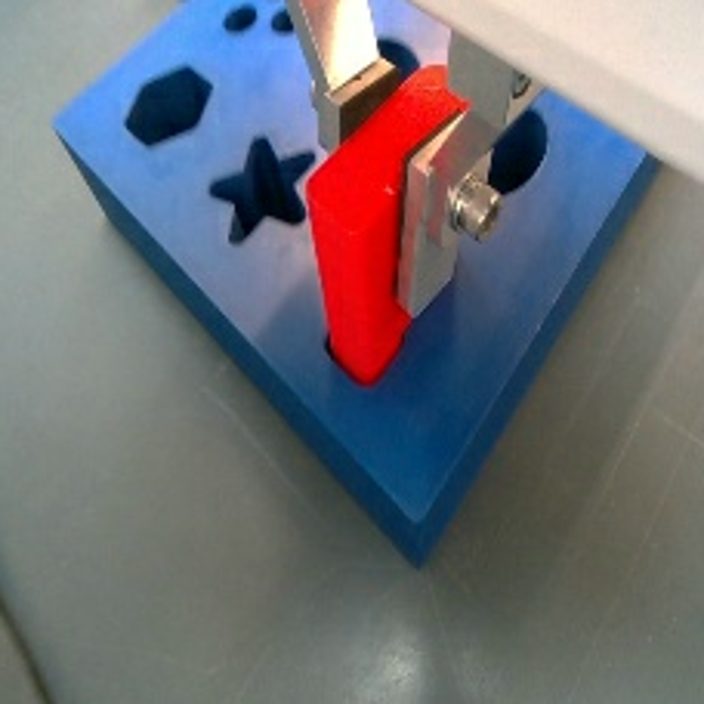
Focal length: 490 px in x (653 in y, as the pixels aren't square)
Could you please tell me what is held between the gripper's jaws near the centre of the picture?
A red block
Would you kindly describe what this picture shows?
A metal gripper holds a red block in a hole in a blue board with variously shaped cut-outs, resting on a grey surface.
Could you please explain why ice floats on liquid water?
Ice floats because it is less dense than liquid water.
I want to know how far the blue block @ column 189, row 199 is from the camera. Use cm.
20.4 cm
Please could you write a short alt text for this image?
A robot gripper fits a red peg into a blue shape-sorting board.
